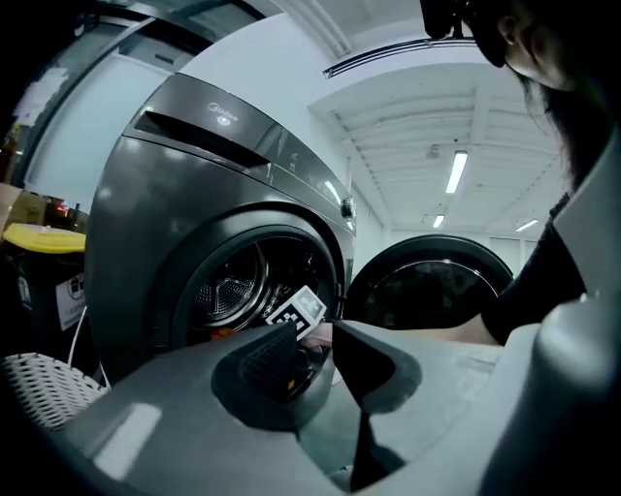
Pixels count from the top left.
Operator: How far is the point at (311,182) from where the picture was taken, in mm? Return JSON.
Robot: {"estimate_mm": 277}
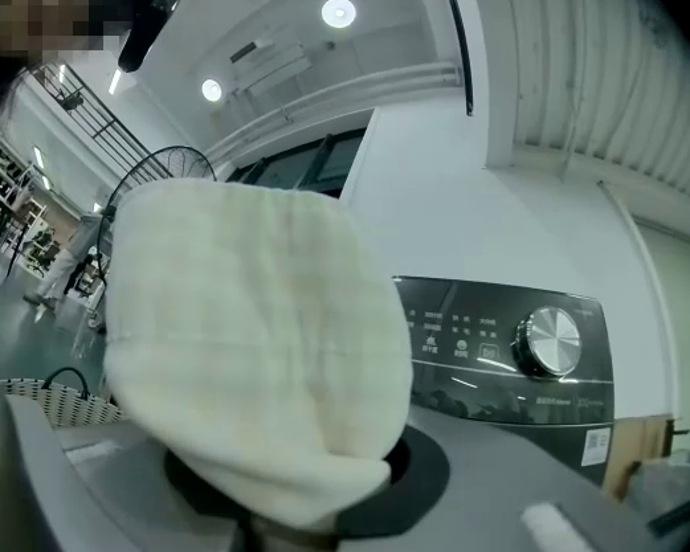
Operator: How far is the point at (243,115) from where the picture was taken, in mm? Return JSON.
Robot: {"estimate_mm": 3622}
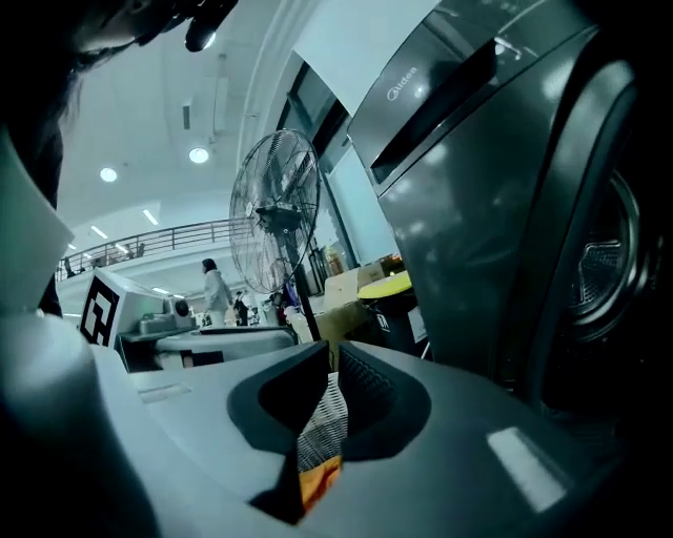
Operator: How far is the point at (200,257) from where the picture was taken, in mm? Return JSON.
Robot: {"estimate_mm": 3682}
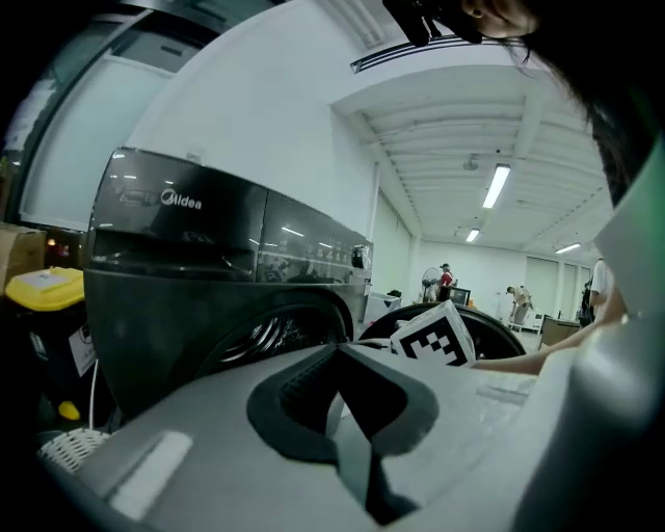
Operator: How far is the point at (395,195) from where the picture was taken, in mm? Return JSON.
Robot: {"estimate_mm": 2920}
